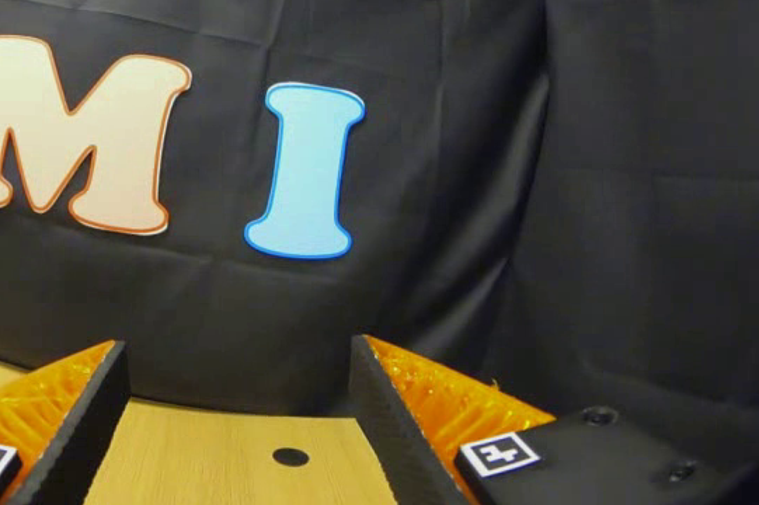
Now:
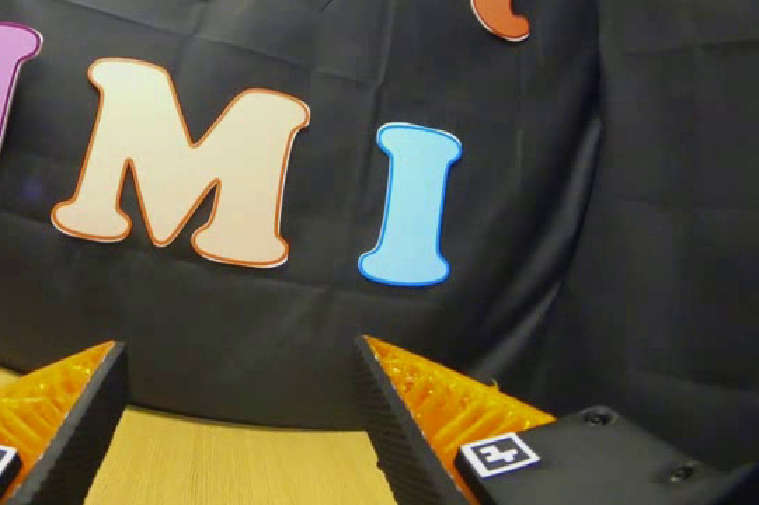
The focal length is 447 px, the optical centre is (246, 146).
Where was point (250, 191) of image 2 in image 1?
[126, 157]
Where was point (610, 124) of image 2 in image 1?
[558, 81]
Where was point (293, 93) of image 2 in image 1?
[174, 56]
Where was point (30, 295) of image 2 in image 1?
out of view
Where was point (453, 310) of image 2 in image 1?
[363, 288]
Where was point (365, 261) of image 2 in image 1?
[253, 230]
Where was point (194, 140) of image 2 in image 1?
[71, 108]
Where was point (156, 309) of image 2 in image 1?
[43, 276]
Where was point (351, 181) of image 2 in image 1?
[237, 145]
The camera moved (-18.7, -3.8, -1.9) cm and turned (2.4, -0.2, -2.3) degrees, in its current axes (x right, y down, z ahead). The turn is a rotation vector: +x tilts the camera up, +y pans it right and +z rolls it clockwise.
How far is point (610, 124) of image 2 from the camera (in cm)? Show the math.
In image 1: (558, 81)
Lens distortion: too large to triangulate
Depth by eye ≈ 78.3 cm
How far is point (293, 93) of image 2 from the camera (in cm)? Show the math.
In image 1: (174, 56)
Lens distortion: too large to triangulate
Depth by eye ≈ 72.8 cm
